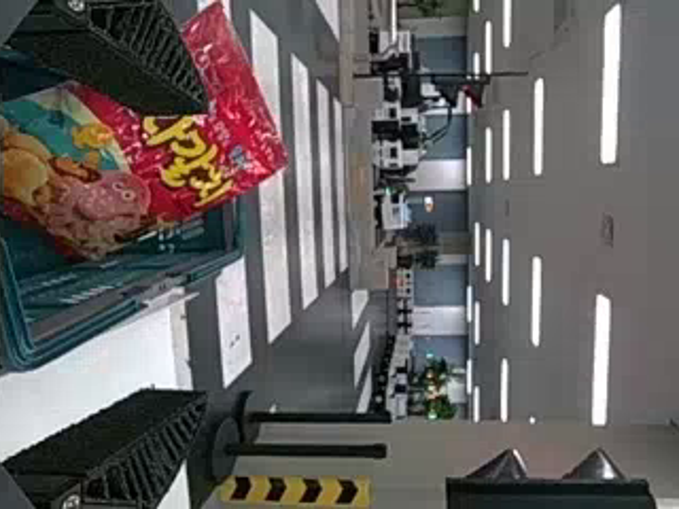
What's the distance from my viewpoint to the point at (334, 344)?
=> 5.62 metres.
Compare the depth of the point at (162, 353) and the point at (607, 297); which is closer to the camera?
=> The point at (162, 353).
Camera-to-point at (514, 240) range?
=> 7.78 metres.
How far is the point at (251, 242) from me, looking through this camera?
=> 3.02 metres.
Camera-to-point at (242, 357) range?
=> 2.85 metres.
How far does the camera sit from the point at (453, 344)?
=> 13.32 metres.
How far from the point at (607, 297) is the point at (514, 240)?
=> 4.11 metres.
